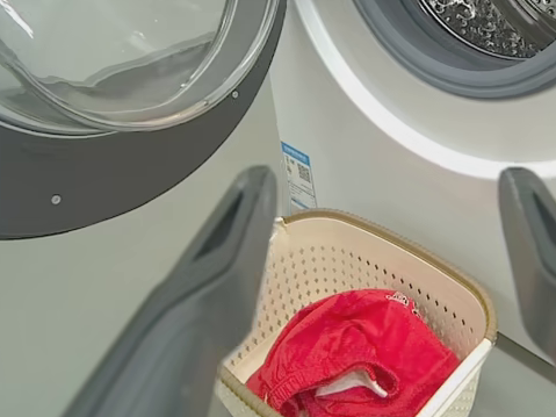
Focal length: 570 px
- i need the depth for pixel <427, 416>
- 424 millimetres
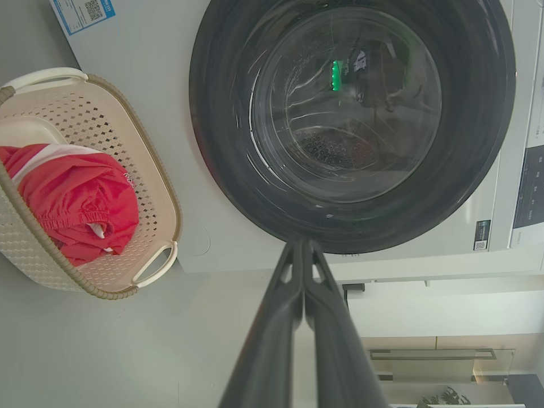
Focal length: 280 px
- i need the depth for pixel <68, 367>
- 439 millimetres
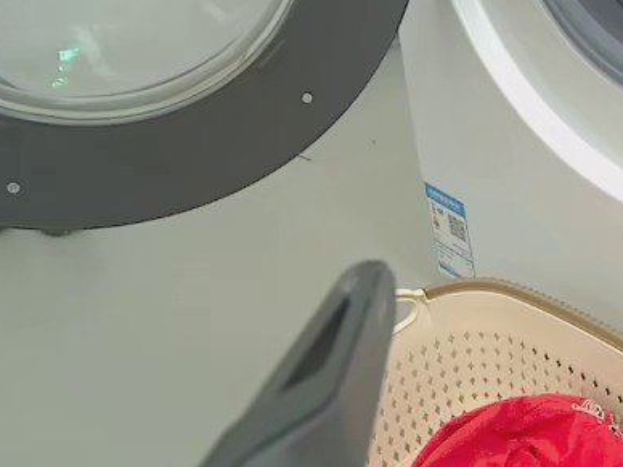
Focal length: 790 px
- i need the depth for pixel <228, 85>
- 552 millimetres
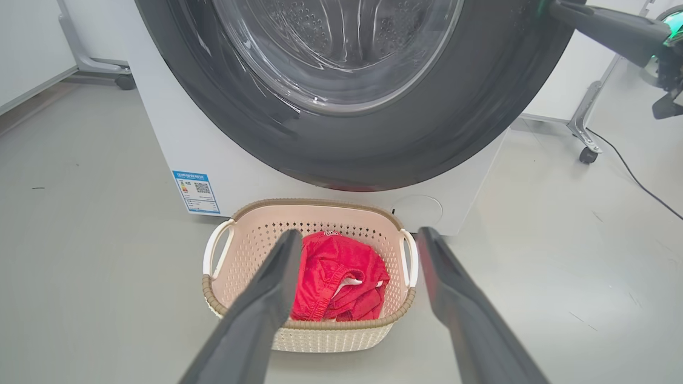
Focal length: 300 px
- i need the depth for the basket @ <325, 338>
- 378 millimetres
